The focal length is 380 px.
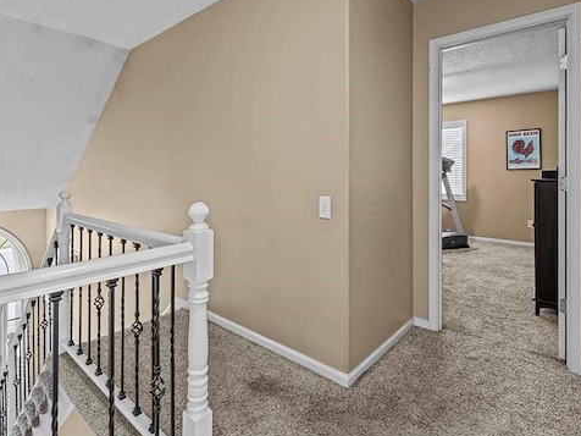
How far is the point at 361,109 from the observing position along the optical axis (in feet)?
7.03

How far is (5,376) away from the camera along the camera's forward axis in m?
3.21

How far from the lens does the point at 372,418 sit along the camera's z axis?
1.89m

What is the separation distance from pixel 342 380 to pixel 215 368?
0.74 meters

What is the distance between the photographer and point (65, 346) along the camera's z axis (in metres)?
2.47

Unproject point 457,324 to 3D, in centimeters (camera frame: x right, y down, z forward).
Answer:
(123, 78, 299)

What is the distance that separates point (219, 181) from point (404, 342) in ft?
5.61

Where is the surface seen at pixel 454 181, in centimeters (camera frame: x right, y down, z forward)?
(288, -67, 696)

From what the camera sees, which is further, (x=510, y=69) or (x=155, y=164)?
(x=510, y=69)

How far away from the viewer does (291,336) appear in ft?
7.85

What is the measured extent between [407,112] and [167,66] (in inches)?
79.7

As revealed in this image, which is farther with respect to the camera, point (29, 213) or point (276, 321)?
point (29, 213)

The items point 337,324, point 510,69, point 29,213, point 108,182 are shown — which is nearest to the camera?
point 337,324

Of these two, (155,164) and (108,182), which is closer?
(155,164)

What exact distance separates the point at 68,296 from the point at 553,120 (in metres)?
6.71

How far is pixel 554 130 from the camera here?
19.5 feet

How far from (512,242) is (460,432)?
17.3 feet

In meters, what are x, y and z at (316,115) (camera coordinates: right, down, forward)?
(0.14, -0.59, 2.15)

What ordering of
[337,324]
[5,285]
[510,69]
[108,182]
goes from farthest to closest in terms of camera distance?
1. [510,69]
2. [108,182]
3. [337,324]
4. [5,285]

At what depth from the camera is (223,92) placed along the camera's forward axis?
2.68 m

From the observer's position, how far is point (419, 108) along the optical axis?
279cm

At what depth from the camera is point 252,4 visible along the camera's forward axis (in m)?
2.44

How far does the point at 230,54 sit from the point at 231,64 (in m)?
0.07
